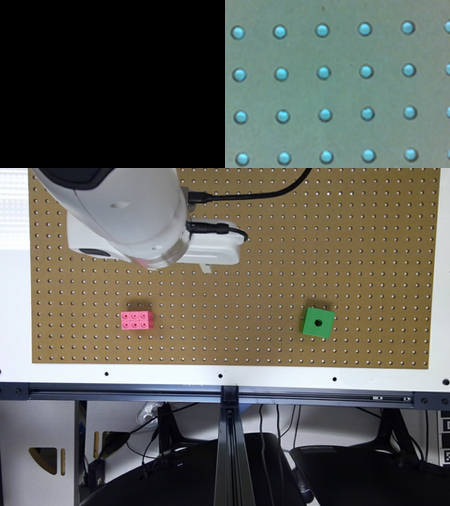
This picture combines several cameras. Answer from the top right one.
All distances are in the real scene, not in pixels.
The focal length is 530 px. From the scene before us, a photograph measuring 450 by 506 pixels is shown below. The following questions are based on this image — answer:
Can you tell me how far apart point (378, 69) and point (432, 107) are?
0.039 metres

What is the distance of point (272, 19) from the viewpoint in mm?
310

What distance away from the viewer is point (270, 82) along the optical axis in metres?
0.311

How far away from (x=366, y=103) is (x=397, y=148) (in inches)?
1.27

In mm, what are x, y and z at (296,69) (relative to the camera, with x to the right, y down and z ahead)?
(-24, -9, 312)

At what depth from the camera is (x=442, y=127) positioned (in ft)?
1.042

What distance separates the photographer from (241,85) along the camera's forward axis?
0.310m

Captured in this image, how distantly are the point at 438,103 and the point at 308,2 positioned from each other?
9.8 cm

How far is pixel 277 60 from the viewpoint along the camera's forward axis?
0.311m

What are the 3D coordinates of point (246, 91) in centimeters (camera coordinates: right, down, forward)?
(-5.4, 0.5, 31.0)

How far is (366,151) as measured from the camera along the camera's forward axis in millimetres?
315

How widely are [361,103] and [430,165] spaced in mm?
55

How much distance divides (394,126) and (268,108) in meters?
0.075

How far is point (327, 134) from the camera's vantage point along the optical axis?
0.314 m

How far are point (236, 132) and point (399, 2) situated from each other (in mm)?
124

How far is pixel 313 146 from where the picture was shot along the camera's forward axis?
314 millimetres

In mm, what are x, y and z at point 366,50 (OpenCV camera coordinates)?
(17, -20, 314)

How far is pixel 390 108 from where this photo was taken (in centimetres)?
31.5
